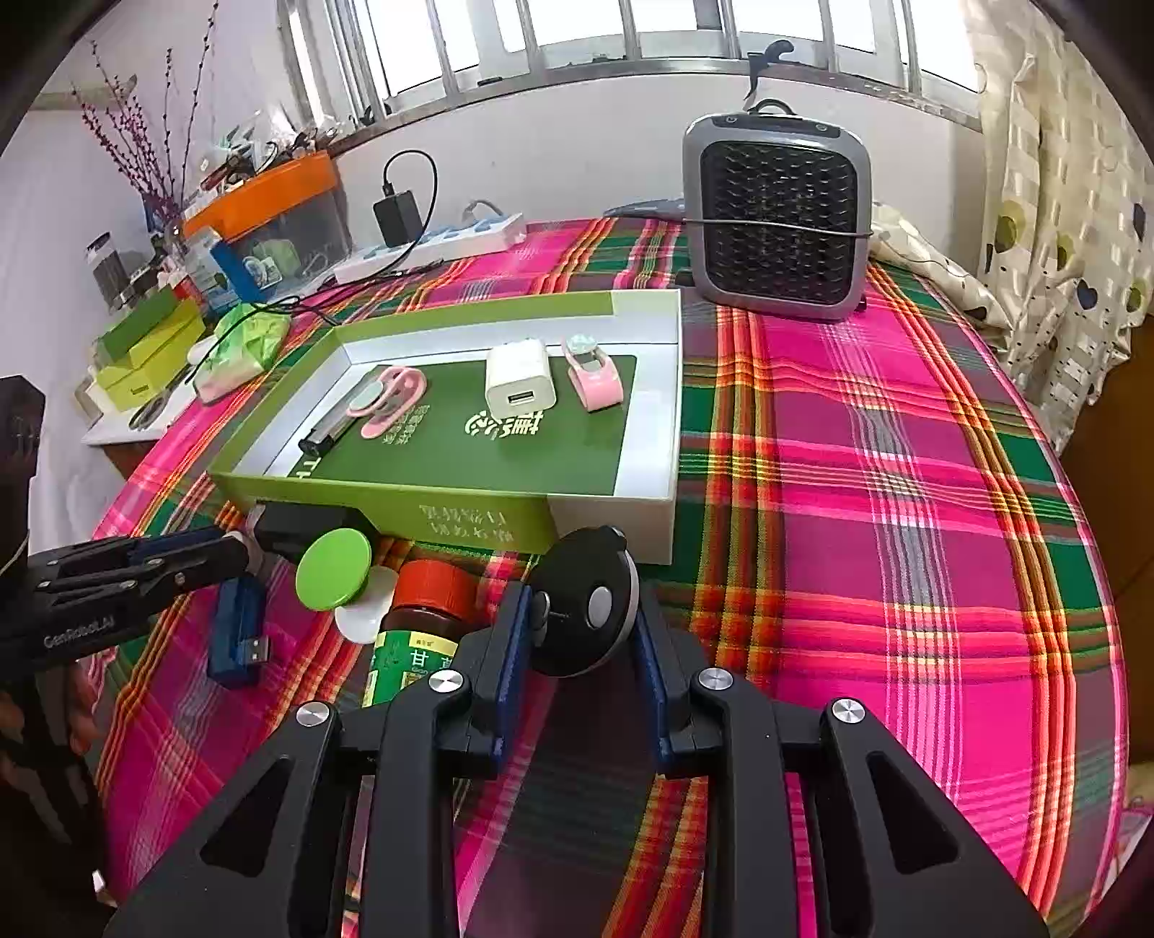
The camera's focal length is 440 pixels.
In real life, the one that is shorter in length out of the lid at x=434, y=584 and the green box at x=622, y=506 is the lid.
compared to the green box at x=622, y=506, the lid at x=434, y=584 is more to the left in this shot.
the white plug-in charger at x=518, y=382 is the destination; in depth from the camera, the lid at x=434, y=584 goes farther
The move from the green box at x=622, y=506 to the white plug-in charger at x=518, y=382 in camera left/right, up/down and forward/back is 40 mm to the left, 54 mm up and 74 mm forward.
